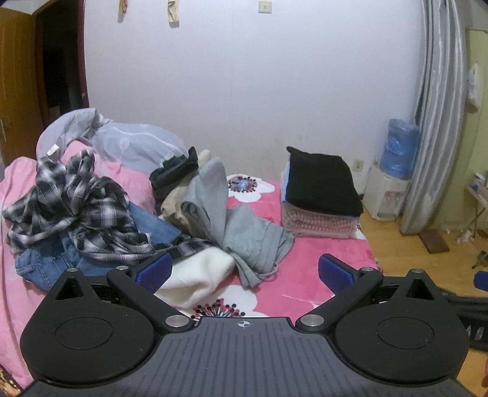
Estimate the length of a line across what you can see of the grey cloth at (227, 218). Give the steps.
Physical size: about 33.6 cm
Edges: (191, 180), (276, 270)
Apparent size = sqrt((276 - 191)^2 + (270 - 180)^2) = 124 px
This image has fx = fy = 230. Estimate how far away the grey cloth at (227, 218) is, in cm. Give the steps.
Distance = focal length * physical size / apparent size = 230 * 33.6 / 124 = 62.3 cm
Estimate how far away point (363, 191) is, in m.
1.726
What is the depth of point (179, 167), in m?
0.610
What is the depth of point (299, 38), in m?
1.151
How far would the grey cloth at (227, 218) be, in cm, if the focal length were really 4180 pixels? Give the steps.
Distance = focal length * physical size / apparent size = 4180 * 33.6 / 124 = 1132.6 cm
